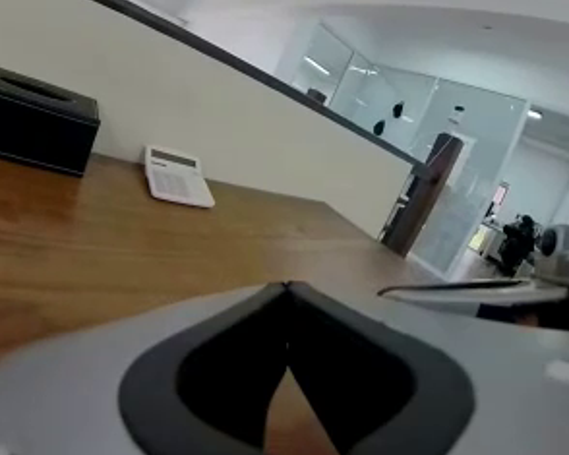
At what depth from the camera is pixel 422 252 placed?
149.82 inches

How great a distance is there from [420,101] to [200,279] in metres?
4.517

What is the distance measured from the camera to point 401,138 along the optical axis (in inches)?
162.73

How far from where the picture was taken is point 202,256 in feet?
1.305

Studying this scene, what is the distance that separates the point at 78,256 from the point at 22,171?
0.183 metres

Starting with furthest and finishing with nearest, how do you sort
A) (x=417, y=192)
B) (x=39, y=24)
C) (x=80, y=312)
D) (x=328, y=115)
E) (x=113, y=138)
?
1. (x=417, y=192)
2. (x=328, y=115)
3. (x=113, y=138)
4. (x=39, y=24)
5. (x=80, y=312)

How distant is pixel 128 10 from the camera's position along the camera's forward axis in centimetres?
37.1

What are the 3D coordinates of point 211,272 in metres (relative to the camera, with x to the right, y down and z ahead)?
(-0.092, 0.059, 0.379)

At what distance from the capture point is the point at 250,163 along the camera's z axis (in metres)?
0.716

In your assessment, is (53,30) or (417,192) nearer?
(53,30)

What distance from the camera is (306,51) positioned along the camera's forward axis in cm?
359.1

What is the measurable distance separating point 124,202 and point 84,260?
0.504ft

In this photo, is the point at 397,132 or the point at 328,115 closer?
the point at 328,115

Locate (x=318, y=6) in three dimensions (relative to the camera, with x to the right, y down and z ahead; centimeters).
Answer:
(41.8, -265.7, 286.5)

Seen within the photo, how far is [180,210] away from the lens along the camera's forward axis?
48.1cm

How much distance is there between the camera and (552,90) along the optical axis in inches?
98.37

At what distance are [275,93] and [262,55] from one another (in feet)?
12.429

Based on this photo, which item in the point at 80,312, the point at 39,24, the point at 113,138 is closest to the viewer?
the point at 80,312

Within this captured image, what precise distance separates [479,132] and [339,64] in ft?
7.694

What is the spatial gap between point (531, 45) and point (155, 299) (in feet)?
12.188

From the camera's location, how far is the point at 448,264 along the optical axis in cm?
361.3

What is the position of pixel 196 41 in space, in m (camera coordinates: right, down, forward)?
(-0.175, -0.347, 0.469)

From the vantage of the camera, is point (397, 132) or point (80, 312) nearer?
point (80, 312)
